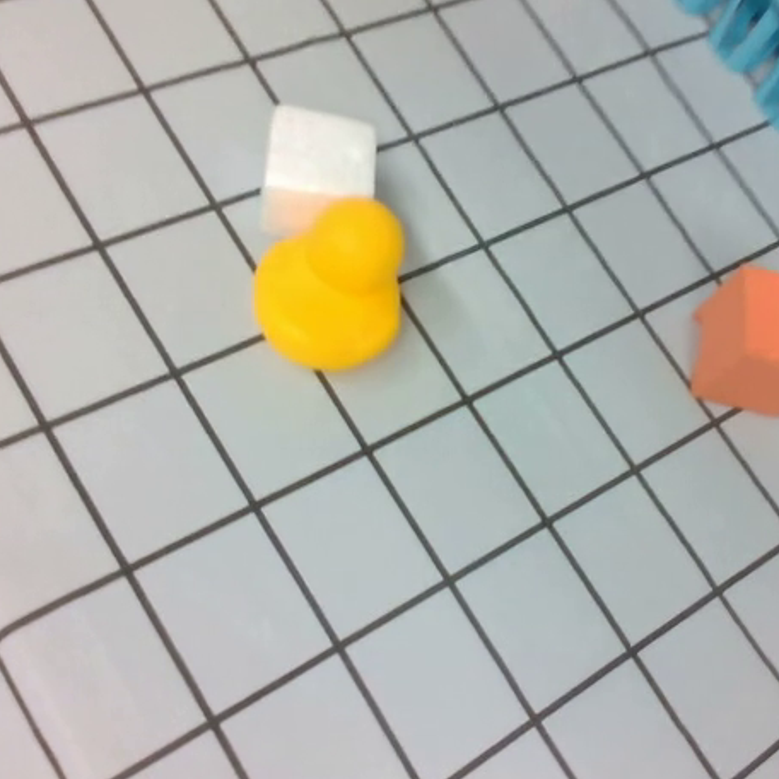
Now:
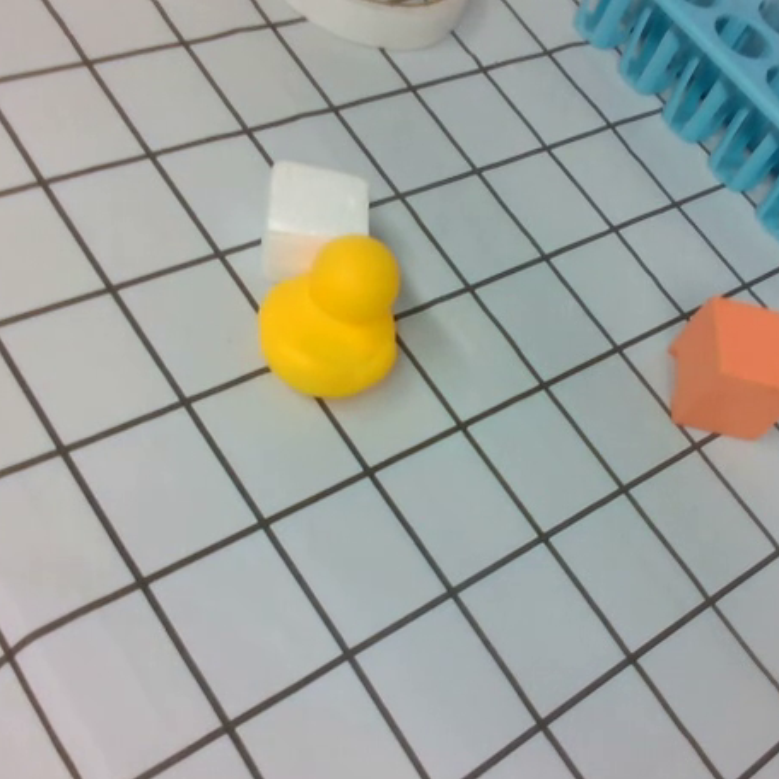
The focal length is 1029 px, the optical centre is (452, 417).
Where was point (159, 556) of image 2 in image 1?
[145, 541]
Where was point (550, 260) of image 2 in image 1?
[573, 212]
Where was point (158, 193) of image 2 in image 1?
[150, 135]
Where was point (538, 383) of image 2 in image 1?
[551, 352]
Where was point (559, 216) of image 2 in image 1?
[586, 159]
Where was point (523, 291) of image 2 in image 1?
[541, 247]
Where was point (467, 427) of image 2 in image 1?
[473, 402]
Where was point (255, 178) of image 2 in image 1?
[256, 117]
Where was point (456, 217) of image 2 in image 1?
[474, 163]
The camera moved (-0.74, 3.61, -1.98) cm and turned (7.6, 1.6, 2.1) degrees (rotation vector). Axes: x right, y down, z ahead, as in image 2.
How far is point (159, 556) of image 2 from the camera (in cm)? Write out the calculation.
Same point in image 1: (145, 541)
Lens distortion: small
With the camera's turn undone = (145, 541) rotated by (-7.6, -1.6, -2.1) degrees = (112, 697)
Shift in y = 697 − 556 = 141 px
Pixels from centre = 697 − 417 = 280 px
Depth = (focal length × move down − pixels from centre × move ahead) / shift = (1029 × 3.61 − 280 × (-1.98)) / 141 = (3714.69 − (-554.4)) / 141 = 4269.09 / 141 = 30.3 cm
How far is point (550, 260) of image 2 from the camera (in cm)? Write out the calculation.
Same point in image 1: (573, 212)
Lens distortion: small
With the camera's turn undone = (573, 212) rotated by (-7.6, -1.6, -2.1) degrees = (537, 348)
Shift in y = 348 − 260 = 88 px
Pixels from centre = 348 − 417 = -69 px
Depth = (focal length × move down − pixels from centre × move ahead) / shift = (1029 × 3.61 − (-69) × (-1.98)) / 88 = (3714.69 − 136.62) / 88 = 3578.07 / 88 = 40.7 cm
